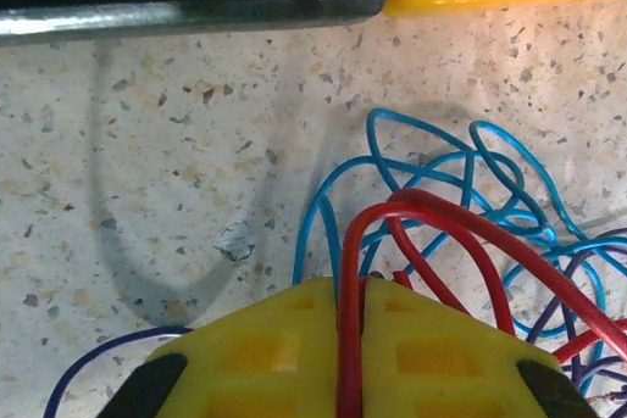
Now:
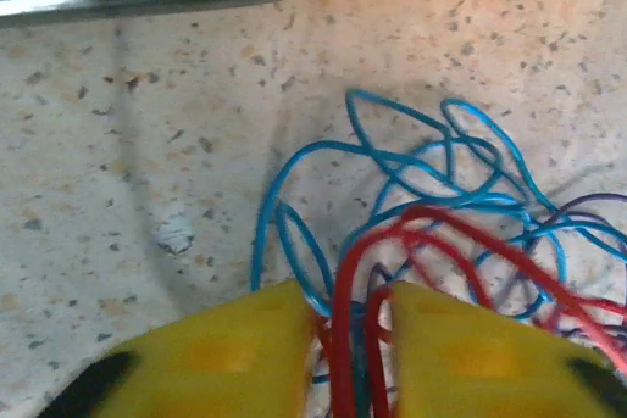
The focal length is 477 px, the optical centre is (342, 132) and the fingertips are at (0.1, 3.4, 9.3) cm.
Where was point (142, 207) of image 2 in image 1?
[208, 213]
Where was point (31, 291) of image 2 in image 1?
[102, 287]
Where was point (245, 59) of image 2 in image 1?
[314, 75]
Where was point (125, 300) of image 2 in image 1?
[186, 302]
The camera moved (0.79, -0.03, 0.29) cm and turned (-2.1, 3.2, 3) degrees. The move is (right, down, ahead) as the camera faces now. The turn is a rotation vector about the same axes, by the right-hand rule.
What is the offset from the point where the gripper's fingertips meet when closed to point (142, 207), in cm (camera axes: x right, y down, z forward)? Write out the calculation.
Match in image 1: (208, 213)
Lens distortion: small
Without the rotation = (208, 213) rotated by (2.1, -3.2, -3) degrees = (184, 204)
Parallax in x = 184 − 142 = 42 px
Pixels from centre = 184 − 342 = -158 px
Depth = (focal length × move right − pixels from centre × move ahead) / parallax = (477 × 0.79 − (-158) × 0.29) / 42 = (376.83 − (-45.82)) / 42 = 422.65 / 42 = 10.1 cm
Right of the camera = (x − centre x) × depth / focal length = (142 − 342) × 10.1 / 477 = -4.2 cm
Down from the camera = (y − centre y) × depth / focal length = (207 − 132) × 10.1 / 477 = 1.6 cm
From the fingertips = (right, down, depth) − fingertips = (-4.2, 1.6, 10.1) − (0.1, 3.4, 9.3) = (-4.3, -1.8, 0.8) cm
Between the fingers? maybe
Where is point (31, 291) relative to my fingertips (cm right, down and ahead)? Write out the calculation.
Match in image 1: (102, 287)
Lens distortion: small
Without the rotation = (102, 287) rotated by (2.1, -3.2, -3) degrees = (79, 285)
Parallax in x = 79 − 31 = 48 px
Pixels from centre = 79 − 342 = -263 px
Depth = (focal length × move right − pixels from centre × move ahead) / parallax = (477 × 0.79 − (-263) × 0.29) / 48 = (376.83 − (-76.27)) / 48 = 453.1 / 48 = 9.4 cm
Right of the camera ≈ -6.3 cm
Down from the camera ≈ 3.2 cm
From the fingertips = (right, down, depth) − fingertips = (-6.3, 3.2, 9.4) − (0.1, 3.4, 9.3) = (-6.4, -0.2, 0.1) cm
Between the fingers? no
